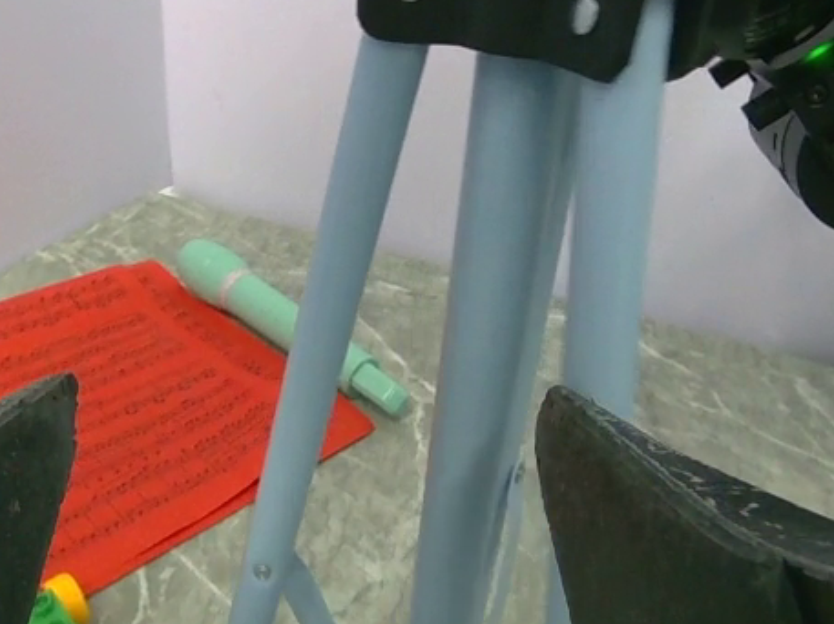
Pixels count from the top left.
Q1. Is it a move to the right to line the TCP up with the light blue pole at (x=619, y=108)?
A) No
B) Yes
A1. B) Yes

